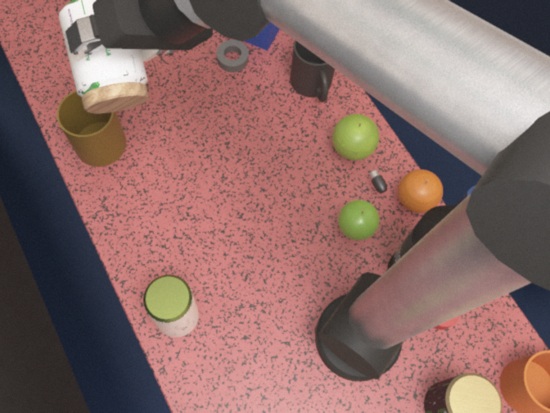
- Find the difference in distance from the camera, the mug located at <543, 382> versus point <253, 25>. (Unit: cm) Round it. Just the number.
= 43
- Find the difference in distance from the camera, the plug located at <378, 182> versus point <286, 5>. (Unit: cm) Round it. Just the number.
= 57
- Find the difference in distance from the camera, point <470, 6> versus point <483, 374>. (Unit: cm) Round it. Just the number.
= 121
